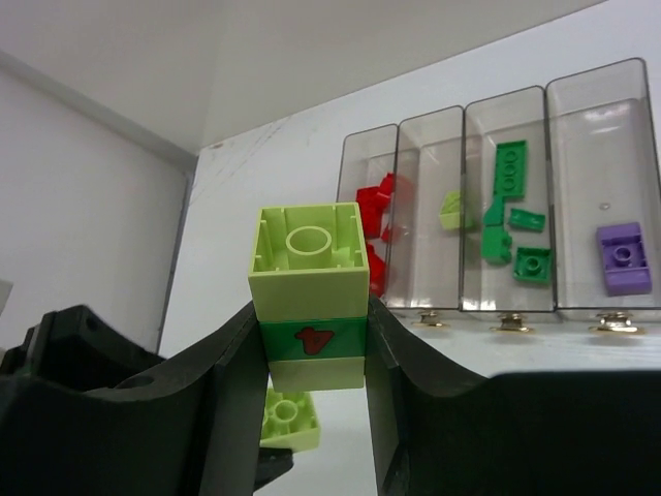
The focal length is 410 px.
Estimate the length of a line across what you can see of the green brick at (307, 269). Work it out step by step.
Real size: about 3.7 cm
Endpoints: (304, 206), (311, 319)
Apparent size = sqrt((311 - 304)^2 + (319 - 206)^2) = 113 px
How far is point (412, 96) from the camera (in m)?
0.561
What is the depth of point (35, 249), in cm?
65.1
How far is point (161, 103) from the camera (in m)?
0.701
